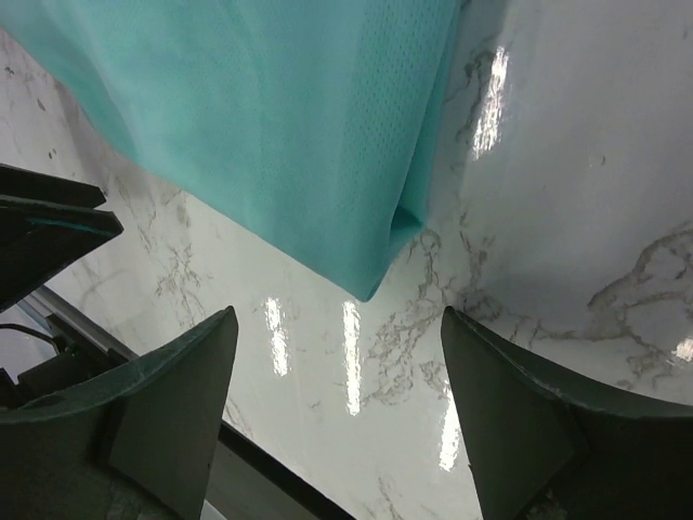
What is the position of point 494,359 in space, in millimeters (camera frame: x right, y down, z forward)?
(35, 23, 98)

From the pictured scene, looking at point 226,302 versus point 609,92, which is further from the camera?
point 226,302

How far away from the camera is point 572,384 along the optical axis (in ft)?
0.269

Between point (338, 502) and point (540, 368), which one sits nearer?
point (540, 368)

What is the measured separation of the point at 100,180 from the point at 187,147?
0.156 metres

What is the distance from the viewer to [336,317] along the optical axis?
191 millimetres

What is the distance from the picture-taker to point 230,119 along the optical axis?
156 mm

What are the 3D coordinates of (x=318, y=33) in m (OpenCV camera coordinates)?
(-0.007, -0.064, 0.118)

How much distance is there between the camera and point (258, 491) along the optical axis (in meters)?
0.328

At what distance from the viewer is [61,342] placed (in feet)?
1.650

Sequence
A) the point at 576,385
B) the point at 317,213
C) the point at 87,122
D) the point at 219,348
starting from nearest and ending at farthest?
the point at 576,385 → the point at 219,348 → the point at 317,213 → the point at 87,122

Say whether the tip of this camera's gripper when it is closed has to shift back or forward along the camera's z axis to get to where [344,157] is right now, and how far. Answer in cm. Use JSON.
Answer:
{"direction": "back", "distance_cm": 2.0}

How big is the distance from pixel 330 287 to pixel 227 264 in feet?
0.240

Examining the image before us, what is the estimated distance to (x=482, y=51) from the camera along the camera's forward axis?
0.111 meters

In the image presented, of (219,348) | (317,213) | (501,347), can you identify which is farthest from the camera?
(317,213)

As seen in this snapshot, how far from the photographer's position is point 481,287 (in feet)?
0.457

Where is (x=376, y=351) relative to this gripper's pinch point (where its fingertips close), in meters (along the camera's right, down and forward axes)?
(0.016, 0.018, 0.034)

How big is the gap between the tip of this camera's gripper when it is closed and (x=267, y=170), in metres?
0.060

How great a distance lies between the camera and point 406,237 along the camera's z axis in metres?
0.141

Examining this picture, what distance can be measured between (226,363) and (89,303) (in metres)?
0.357

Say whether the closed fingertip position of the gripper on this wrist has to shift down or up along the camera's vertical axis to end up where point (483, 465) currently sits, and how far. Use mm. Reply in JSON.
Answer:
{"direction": "down", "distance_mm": 31}

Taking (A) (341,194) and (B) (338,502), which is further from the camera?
(B) (338,502)

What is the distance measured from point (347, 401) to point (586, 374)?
0.381 ft

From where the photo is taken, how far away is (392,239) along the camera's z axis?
0.457 feet

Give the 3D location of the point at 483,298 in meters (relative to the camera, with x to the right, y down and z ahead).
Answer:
(0.046, 0.012, 0.140)

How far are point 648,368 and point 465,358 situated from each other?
0.050m

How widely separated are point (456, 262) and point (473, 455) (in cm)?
5.9
